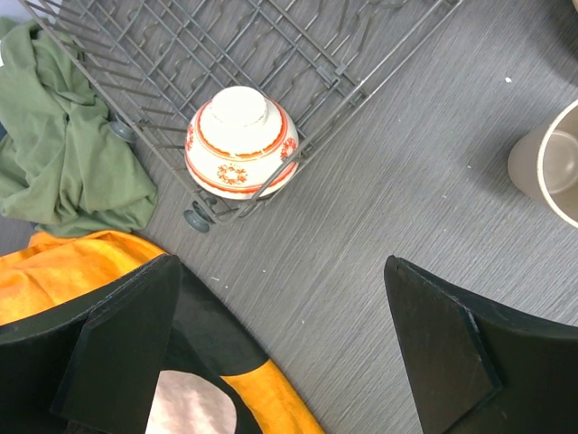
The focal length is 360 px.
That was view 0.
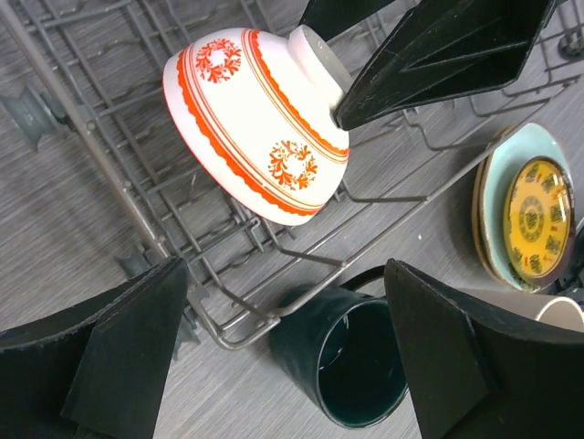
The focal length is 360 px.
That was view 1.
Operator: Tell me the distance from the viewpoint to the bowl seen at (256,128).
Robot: 150 millimeters
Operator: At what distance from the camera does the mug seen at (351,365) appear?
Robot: 305 millimeters
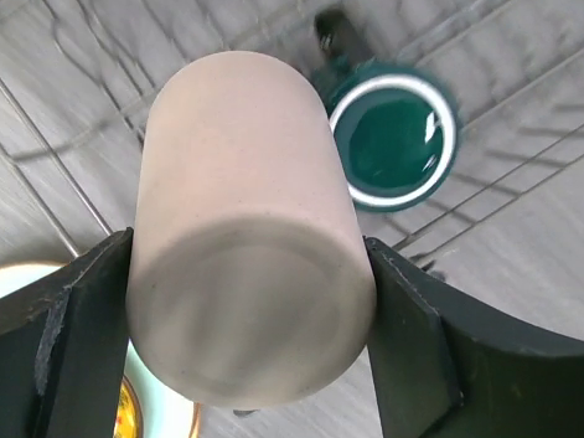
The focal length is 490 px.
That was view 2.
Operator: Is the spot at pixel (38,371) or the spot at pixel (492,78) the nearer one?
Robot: the spot at pixel (38,371)
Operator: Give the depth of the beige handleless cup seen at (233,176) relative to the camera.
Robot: 113 millimeters
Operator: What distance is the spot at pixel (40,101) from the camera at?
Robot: 320 millimeters
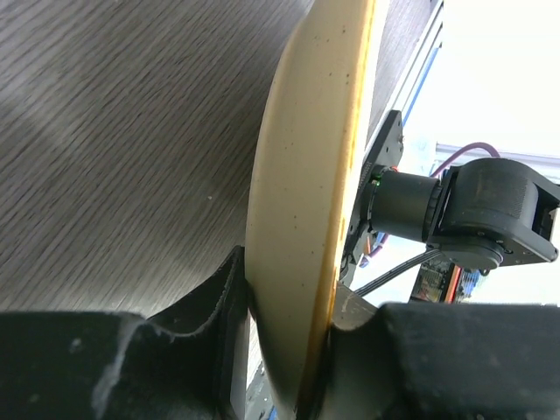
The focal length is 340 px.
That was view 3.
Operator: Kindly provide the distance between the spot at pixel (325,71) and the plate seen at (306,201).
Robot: 29 millimeters
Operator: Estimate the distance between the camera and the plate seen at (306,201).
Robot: 75 millimeters
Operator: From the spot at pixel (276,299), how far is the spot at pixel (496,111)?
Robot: 618 millimeters
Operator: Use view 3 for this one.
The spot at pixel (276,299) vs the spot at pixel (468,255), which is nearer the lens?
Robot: the spot at pixel (276,299)
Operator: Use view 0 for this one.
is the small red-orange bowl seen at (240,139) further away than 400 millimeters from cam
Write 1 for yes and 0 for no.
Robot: 0
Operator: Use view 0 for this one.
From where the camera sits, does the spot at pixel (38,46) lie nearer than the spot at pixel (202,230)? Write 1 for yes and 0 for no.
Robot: 0
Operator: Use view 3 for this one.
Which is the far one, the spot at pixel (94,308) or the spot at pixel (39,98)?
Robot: the spot at pixel (94,308)
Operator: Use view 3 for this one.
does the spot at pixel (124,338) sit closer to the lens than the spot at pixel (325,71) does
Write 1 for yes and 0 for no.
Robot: 1
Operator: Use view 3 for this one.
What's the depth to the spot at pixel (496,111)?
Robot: 556 millimeters
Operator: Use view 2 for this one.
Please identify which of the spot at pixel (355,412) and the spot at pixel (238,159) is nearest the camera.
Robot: the spot at pixel (238,159)
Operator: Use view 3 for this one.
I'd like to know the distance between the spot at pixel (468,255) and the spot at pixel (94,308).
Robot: 257 millimeters
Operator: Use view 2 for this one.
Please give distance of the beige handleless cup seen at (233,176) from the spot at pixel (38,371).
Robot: 57 millimeters
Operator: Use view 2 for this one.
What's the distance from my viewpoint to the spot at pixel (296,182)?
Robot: 114 millimeters
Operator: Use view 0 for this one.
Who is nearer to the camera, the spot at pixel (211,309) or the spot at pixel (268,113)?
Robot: the spot at pixel (268,113)
